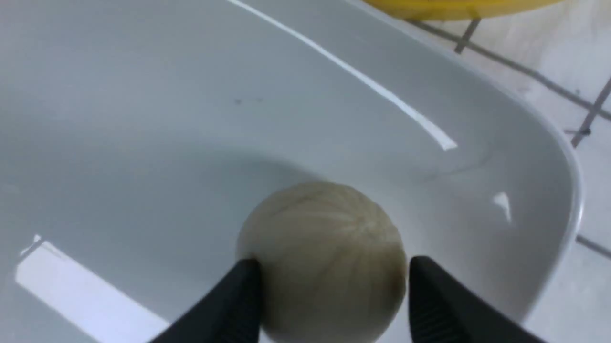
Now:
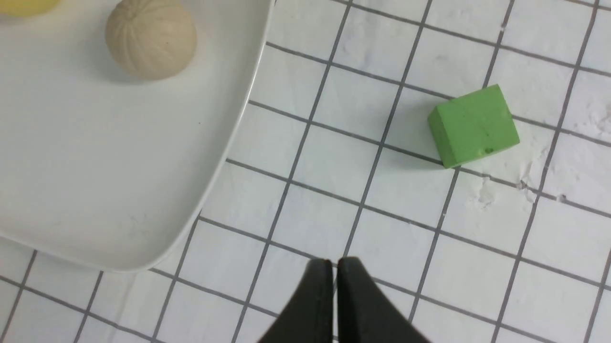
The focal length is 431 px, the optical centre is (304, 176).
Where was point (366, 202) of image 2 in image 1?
out of view
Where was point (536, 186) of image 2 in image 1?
out of view
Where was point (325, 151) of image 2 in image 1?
out of view
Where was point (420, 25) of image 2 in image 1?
out of view
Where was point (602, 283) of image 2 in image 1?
out of view
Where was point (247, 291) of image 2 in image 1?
out of view
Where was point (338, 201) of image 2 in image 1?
out of view
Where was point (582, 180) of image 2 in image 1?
out of view
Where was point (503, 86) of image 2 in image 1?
out of view
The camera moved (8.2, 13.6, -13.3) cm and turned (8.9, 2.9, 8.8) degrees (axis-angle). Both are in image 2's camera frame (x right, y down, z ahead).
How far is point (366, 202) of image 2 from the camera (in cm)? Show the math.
Same point in image 1: out of view, so can't triangulate
Depth: about 26.1 cm
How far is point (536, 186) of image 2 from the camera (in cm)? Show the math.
Same point in image 1: out of view, so can't triangulate
Depth: about 25.1 cm
